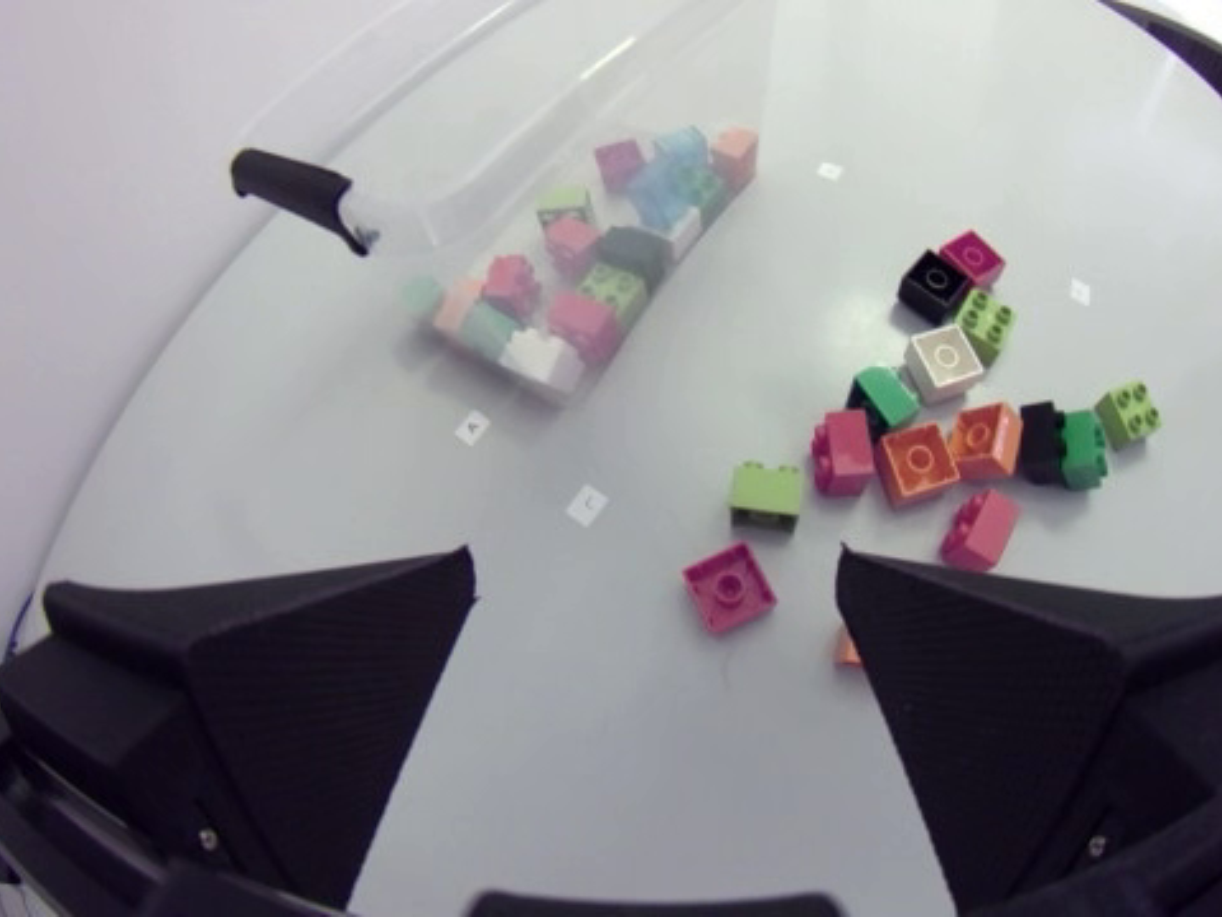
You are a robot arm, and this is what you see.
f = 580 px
How much is the width of the red duplo brick, in centimeters? Digits only. 3.5
What distance separates the red duplo brick from the camera, in centimeters? Digits only. 24.9
